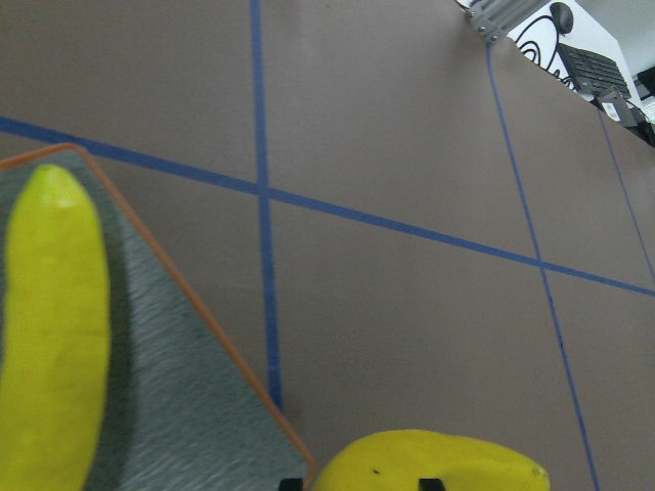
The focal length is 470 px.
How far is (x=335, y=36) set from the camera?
1.634 ft

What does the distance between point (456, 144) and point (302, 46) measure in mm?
227

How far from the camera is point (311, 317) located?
0.36 metres

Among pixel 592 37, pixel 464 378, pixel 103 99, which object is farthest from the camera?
pixel 592 37

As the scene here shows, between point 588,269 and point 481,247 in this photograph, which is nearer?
point 481,247

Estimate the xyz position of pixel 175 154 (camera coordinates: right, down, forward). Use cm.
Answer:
(-10.7, -6.5, 33.6)

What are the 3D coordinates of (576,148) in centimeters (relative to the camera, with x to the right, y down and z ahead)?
(43.0, -17.0, 81.9)

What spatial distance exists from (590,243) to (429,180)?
0.36 meters

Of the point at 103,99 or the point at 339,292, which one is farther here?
the point at 339,292

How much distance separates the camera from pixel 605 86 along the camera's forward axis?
1384 millimetres

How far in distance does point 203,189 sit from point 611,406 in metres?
0.57

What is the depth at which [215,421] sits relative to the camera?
0.921 ft

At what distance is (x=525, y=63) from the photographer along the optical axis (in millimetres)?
803

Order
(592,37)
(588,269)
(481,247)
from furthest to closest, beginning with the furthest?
1. (592,37)
2. (588,269)
3. (481,247)

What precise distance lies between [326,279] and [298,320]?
0.05 m

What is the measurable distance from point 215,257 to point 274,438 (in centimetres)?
12.6

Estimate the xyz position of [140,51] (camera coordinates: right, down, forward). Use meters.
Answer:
(-0.136, -0.143, 0.347)

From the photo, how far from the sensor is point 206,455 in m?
0.27

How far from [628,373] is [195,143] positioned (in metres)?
0.65

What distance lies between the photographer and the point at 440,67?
2.022ft

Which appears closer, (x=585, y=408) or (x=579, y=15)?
(x=585, y=408)

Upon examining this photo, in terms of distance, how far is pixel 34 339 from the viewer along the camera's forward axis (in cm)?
20.8

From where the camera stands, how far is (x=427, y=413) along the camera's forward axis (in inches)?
15.81
